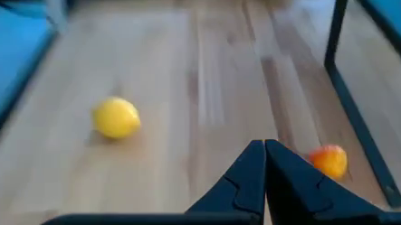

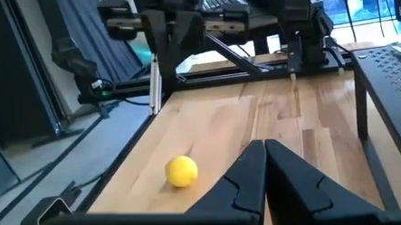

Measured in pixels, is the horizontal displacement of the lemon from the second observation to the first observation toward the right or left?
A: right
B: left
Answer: B
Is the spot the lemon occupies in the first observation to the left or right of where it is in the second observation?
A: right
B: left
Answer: B
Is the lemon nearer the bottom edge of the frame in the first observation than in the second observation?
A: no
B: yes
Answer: A
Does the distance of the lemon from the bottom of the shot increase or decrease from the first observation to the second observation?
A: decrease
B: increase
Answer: A
